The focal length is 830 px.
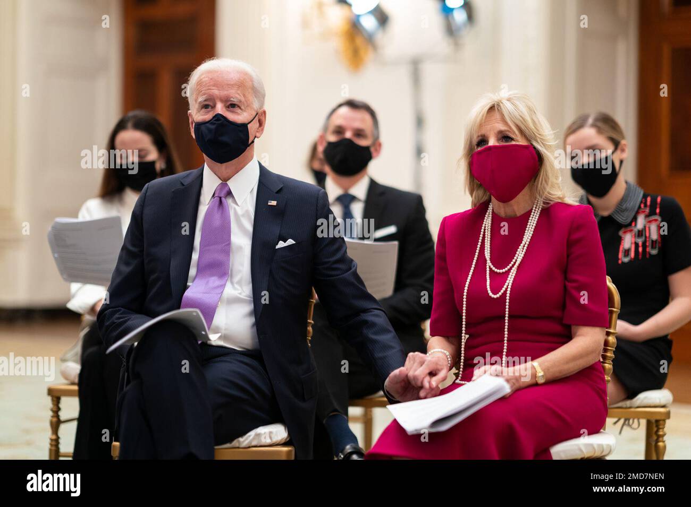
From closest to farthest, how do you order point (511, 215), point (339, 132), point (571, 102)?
point (511, 215)
point (339, 132)
point (571, 102)

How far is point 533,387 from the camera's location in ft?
7.13

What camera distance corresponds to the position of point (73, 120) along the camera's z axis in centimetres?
952

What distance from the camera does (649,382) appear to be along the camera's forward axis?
3.07 m

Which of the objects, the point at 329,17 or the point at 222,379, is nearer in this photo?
the point at 222,379

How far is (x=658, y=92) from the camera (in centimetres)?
661

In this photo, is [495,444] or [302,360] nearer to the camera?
[495,444]

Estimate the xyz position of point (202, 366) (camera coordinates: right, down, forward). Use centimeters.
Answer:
(-39, 31, 229)

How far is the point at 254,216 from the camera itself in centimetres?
247

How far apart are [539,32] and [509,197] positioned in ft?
15.2

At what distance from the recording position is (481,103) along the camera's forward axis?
7.84 feet

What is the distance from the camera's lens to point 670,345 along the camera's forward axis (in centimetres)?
333

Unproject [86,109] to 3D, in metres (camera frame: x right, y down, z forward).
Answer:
(-3.00, -1.67, 9.64)

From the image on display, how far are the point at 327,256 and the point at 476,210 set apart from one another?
18.4 inches

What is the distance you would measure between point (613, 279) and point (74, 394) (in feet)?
7.25

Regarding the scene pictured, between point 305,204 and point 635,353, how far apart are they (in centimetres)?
145

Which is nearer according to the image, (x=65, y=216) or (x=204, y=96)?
(x=204, y=96)

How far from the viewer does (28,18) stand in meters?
9.09

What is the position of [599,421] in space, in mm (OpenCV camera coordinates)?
(688, 455, 2256)

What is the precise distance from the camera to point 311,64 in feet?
25.0

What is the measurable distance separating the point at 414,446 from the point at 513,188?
77 centimetres

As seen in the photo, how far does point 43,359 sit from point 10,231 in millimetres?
2617
